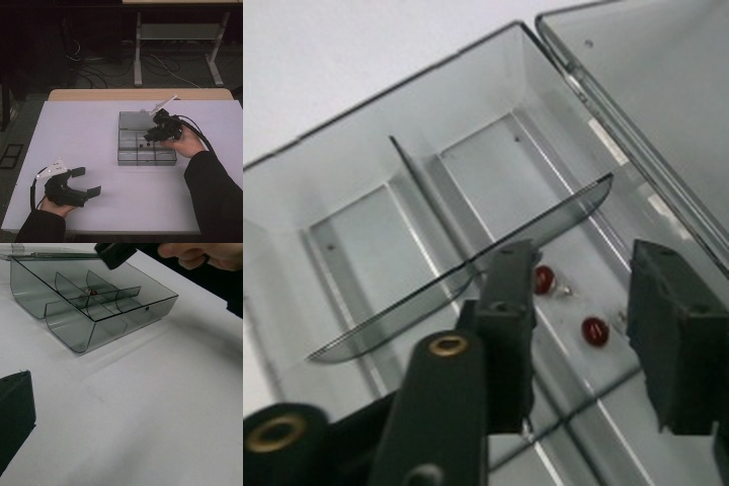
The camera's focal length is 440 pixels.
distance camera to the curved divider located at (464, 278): 6.3 inches
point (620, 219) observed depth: 6.6 inches
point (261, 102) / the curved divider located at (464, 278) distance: 5.6 inches
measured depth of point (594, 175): 7.0 inches
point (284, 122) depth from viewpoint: 8.6 inches
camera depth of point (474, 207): 7.2 inches
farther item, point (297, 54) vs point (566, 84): Point (297, 54)
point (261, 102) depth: 8.8 inches
